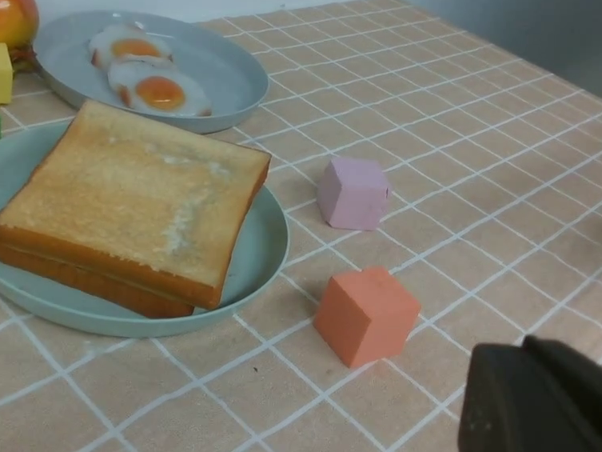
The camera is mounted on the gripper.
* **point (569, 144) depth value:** 69 cm
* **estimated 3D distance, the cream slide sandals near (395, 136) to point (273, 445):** no cream slide sandals visible
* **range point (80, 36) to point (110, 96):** 9 cm
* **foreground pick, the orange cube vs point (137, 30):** the orange cube
